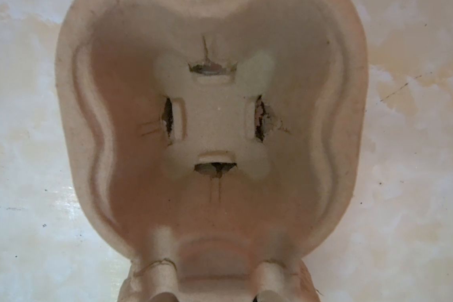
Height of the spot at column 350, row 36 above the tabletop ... 7.7 cm
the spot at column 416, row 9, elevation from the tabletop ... 0.0 cm
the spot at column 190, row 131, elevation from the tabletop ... 3.6 cm
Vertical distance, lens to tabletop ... 16.9 cm
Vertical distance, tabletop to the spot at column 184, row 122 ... 3.9 cm
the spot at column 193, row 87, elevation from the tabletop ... 3.7 cm
